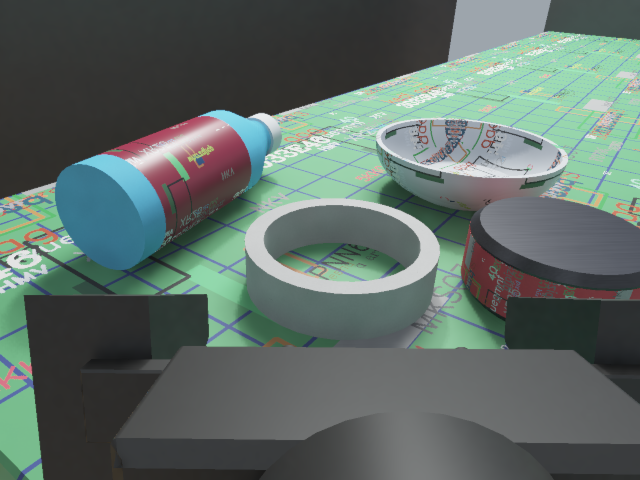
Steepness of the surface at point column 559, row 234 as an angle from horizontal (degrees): 0 deg
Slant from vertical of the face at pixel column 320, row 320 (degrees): 0 deg
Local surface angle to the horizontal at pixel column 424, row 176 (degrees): 80 deg
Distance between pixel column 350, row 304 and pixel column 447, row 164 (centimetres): 22.1 centimeters
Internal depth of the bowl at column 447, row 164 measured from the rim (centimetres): 2.9 centimeters
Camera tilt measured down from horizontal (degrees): 29 deg
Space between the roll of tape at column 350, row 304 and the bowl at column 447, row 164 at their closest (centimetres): 4.1 centimeters
